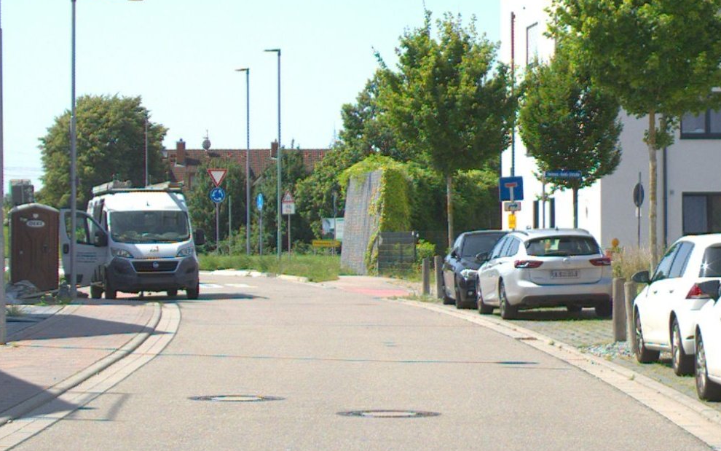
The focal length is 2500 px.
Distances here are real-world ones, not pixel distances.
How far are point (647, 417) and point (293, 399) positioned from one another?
3.31 meters

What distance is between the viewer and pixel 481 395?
22574 millimetres

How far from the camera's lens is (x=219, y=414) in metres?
20.0

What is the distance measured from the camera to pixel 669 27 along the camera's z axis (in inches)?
1182

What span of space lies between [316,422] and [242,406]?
5.47ft

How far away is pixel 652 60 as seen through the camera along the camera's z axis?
1195 inches

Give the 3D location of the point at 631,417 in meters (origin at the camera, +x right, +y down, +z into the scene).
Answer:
(2.20, 1.55, 20.21)

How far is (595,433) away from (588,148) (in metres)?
43.1

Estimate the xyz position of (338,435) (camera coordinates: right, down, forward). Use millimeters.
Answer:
(-161, 1518, 18193)

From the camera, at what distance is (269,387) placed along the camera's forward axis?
2314cm

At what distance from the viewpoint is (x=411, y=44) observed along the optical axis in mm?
54680

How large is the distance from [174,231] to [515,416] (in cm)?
3567

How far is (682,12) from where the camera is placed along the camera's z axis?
98.5 ft

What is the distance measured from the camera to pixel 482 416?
20030mm

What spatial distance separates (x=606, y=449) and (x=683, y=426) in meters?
2.28

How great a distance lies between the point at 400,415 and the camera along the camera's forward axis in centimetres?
2021

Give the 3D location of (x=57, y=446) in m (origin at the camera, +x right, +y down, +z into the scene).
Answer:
(-2.06, 1.48, 16.93)
